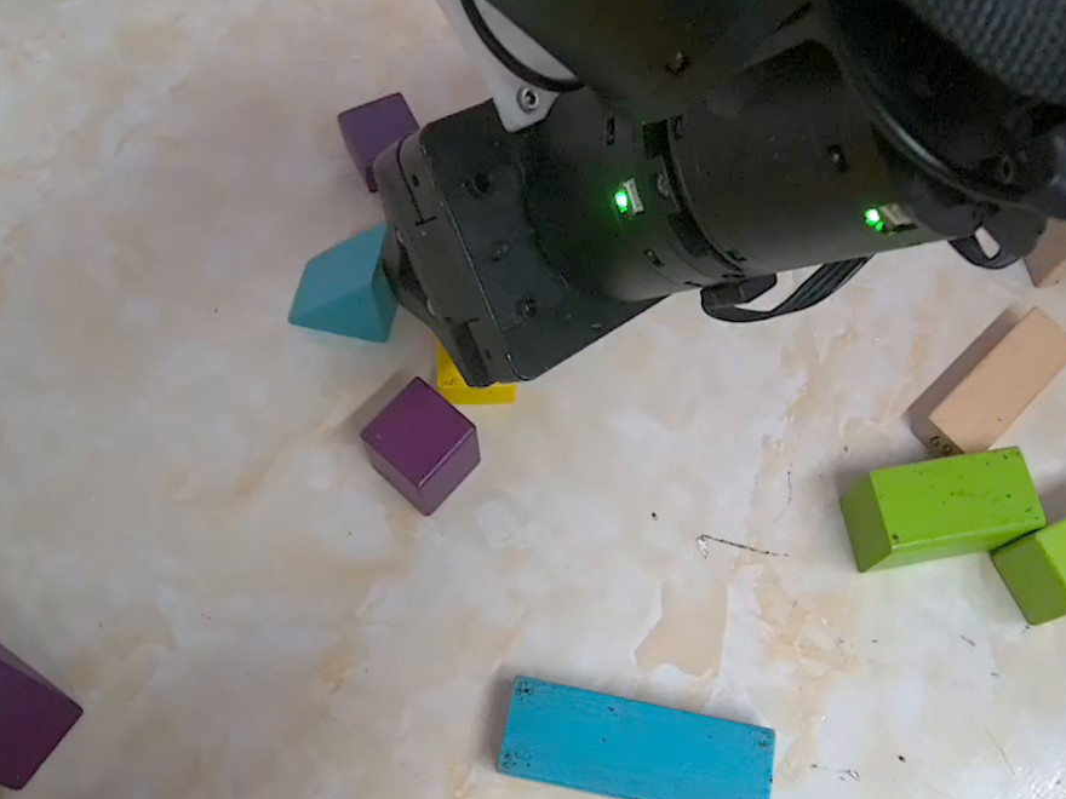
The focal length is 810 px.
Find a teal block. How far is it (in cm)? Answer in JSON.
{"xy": [340, 300], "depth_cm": 31.5}
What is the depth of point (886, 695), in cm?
29.6
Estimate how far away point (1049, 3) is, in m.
0.11
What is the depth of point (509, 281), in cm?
21.7
